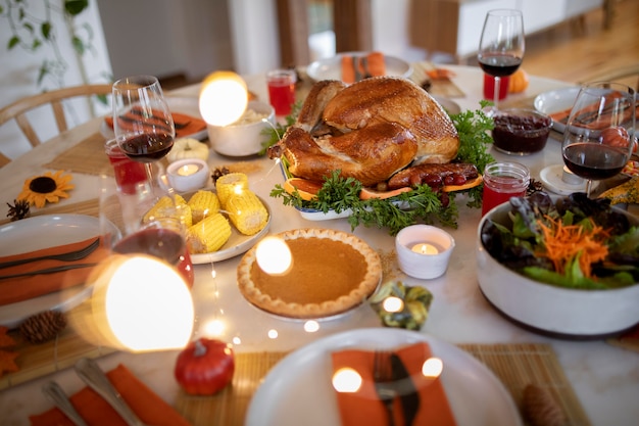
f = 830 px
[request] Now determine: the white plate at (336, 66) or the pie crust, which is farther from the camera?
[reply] white plate
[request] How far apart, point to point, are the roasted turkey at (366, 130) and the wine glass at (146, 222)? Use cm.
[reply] 43
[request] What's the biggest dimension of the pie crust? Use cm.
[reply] 22
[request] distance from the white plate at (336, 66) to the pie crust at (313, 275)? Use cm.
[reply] 95
